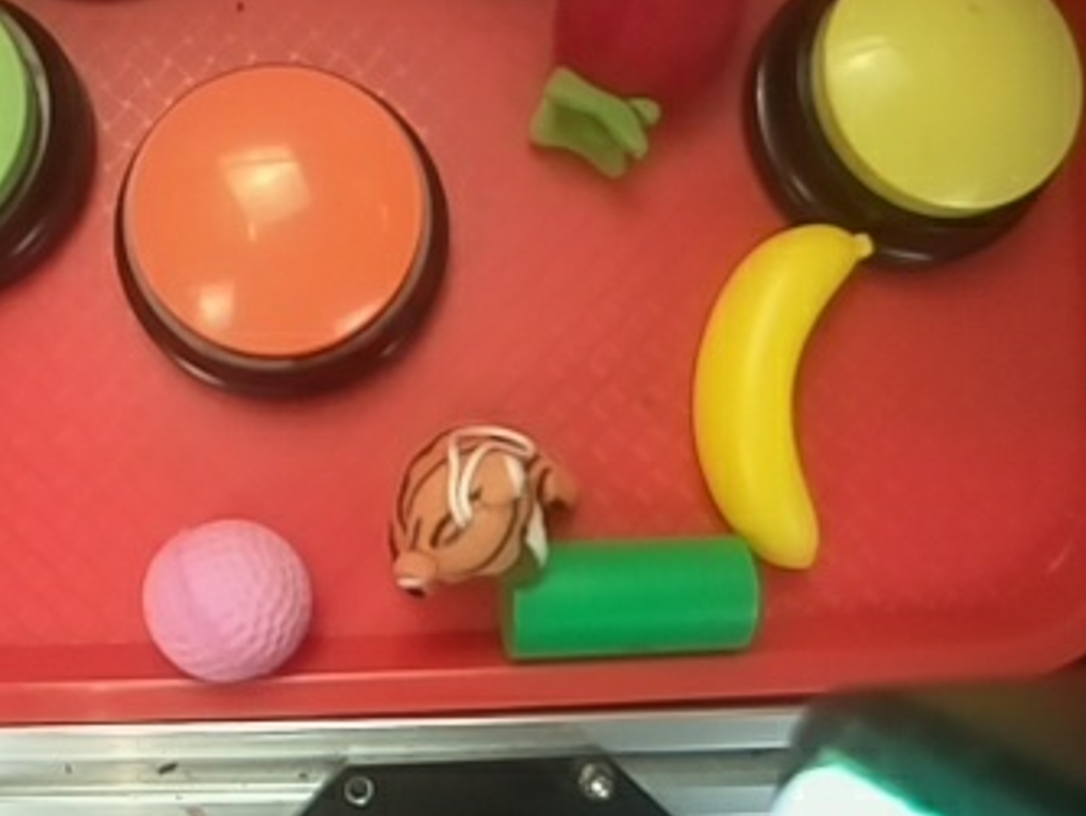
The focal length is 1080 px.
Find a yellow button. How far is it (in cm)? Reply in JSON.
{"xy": [944, 79], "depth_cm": 25.6}
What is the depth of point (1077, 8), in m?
0.285
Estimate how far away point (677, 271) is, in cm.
29.1
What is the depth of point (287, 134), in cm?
26.1
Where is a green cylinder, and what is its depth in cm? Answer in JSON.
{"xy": [632, 593], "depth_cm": 26.5}
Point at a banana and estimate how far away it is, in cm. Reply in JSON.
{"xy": [762, 381], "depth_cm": 27.0}
